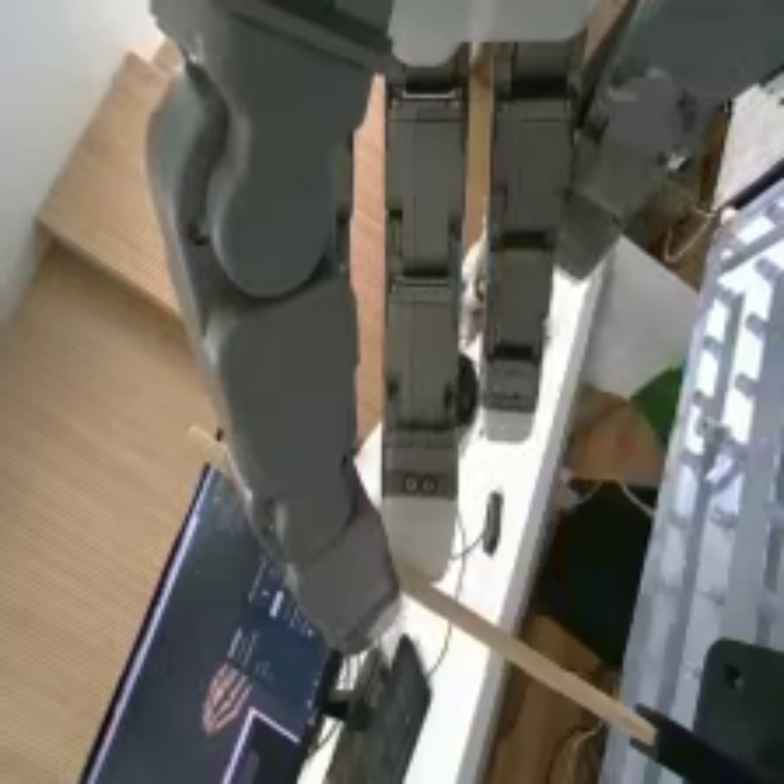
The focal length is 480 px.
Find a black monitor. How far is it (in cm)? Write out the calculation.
Pixel: (225, 680)
Edges: (146, 626), (328, 699)
Apparent size = √((328 − 146)² + (699 − 626)²) = 196 px
True size ≈ 32.2 cm
Depth = focal length × true size ÷ apparent size = 480 × 32.2 ÷ 196 = 78.9 cm
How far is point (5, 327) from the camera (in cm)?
233.9
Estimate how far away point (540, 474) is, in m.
0.542
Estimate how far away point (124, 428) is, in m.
2.369
